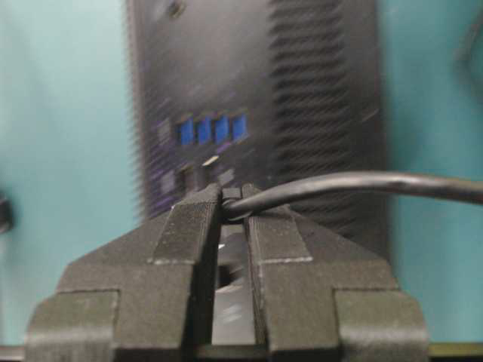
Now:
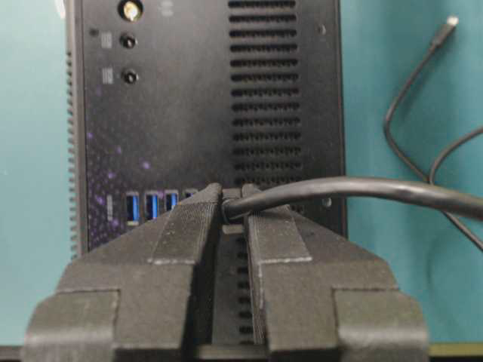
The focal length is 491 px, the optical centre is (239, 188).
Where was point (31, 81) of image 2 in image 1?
[104, 55]
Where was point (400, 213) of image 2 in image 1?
[467, 157]
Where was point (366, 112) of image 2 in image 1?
[425, 57]
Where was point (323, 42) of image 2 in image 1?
out of view
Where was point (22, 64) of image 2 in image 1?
[95, 40]
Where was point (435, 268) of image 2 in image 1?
out of view
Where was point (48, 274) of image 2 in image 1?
[127, 228]
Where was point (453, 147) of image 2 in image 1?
out of view
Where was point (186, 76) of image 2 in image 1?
[221, 10]
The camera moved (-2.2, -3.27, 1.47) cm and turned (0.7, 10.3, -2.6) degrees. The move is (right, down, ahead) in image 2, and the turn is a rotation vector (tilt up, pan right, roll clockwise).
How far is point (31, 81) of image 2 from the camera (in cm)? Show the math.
Same point in image 1: (104, 55)
Lens distortion: small
Corrected for the turn = (104, 55) rotated by (-0.7, -10.3, 2.6) degrees = (10, 44)
Shift in y = 44 - 81 = -37 px
Pixels from centre = 44 - 188 = -144 px
Depth = (focal length · move down - pixels from centre · move ahead) / shift = (491 · (-3.27) - (-144) · 1.47) / (-37) = (-1605.57 - (-211.68)) / (-37) = -1393.89 / (-37) = 37.7 cm
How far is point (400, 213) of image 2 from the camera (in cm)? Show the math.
Same point in image 1: (467, 157)
Lens distortion: small
Corrected for the turn = (467, 157) rotated by (-0.7, -10.3, 2.6) degrees = (368, 173)
Shift in y = 173 - 213 = -40 px
Pixels from centre = 173 - 188 = -15 px
Depth = (focal length · move down - pixels from centre · move ahead) / shift = (491 · (-3.27) - (-15) · 1.47) / (-40) = (-1605.57 - (-22.05)) / (-40) = -1583.52 / (-40) = 39.6 cm
